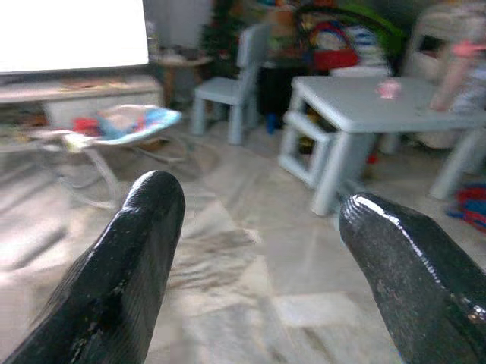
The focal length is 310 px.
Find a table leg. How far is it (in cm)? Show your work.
Location: (342, 152)
Endpoints: (324, 168), (342, 175)
Span in the image = sqrt((342 - 324)**2 + (175 - 168)**2) = 19 px
True span ~ 7.5 cm
Distance = focal length * true span / span in the image = 310 * 7.5 / 19 = 122.4 cm
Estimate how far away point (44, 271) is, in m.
1.011
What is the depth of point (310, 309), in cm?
98.9
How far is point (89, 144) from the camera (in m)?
1.108
